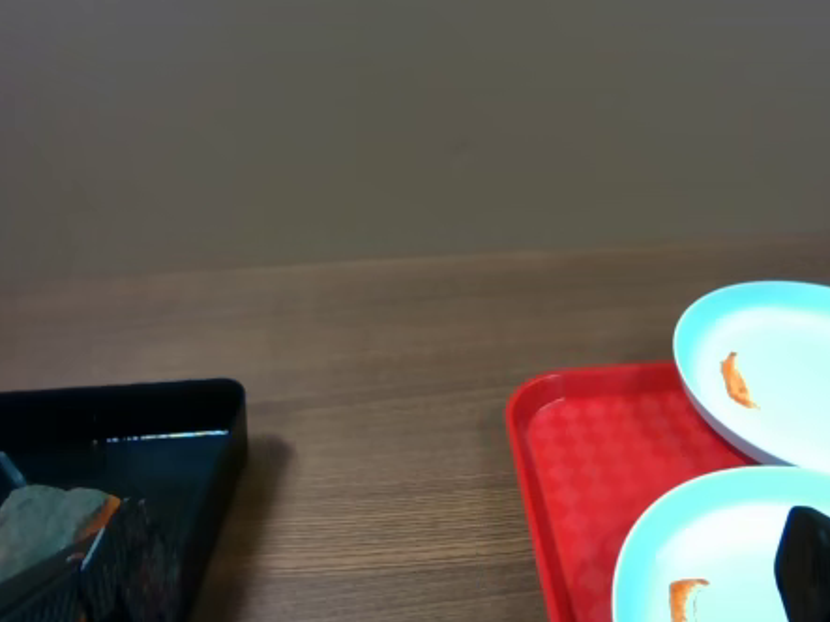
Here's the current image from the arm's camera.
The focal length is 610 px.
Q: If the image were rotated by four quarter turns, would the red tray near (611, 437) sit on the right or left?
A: right
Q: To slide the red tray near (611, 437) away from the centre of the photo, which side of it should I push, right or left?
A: left
